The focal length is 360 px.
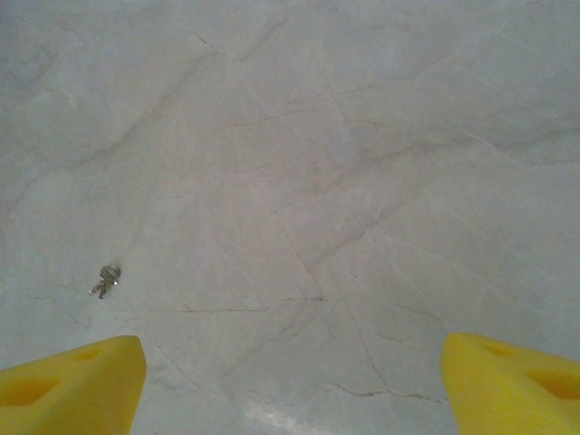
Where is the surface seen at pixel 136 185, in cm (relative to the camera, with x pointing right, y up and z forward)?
(-11.7, 2.6, 27.8)

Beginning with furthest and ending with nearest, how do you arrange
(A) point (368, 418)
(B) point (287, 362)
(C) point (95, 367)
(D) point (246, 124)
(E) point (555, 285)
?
(D) point (246, 124)
(B) point (287, 362)
(A) point (368, 418)
(E) point (555, 285)
(C) point (95, 367)

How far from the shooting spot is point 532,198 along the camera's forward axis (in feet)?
0.515

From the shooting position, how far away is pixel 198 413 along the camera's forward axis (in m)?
0.232

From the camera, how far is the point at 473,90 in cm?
17.2

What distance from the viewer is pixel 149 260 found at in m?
0.264

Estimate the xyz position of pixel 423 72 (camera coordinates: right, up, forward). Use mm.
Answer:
(71, 76, 183)

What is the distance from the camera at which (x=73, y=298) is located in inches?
11.92

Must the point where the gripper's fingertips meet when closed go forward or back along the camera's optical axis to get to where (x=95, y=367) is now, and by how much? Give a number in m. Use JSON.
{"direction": "back", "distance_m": 0.019}

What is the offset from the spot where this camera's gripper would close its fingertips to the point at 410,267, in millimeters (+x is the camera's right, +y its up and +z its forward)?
(61, 10, 86)

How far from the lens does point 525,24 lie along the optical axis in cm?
16.4

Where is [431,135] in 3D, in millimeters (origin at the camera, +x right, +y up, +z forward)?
(74, 42, 179)

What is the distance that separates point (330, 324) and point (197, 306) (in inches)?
3.74

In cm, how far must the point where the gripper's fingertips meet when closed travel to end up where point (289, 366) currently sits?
12.3

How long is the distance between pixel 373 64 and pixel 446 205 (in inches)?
3.43

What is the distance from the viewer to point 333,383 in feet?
0.629

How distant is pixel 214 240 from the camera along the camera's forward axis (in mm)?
237

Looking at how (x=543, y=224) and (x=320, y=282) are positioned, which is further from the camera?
(x=320, y=282)

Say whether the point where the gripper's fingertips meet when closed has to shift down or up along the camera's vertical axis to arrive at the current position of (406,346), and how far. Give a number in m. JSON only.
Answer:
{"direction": "down", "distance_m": 0.029}

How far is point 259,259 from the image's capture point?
0.220 metres

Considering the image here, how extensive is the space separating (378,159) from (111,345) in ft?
0.504

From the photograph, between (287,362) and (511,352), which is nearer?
(511,352)

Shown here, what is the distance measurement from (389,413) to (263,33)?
23.6 cm

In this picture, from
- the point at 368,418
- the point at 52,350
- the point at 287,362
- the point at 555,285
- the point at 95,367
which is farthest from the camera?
the point at 52,350

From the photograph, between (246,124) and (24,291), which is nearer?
(246,124)

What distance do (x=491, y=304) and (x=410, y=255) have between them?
42 millimetres

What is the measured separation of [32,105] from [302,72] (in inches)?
12.08
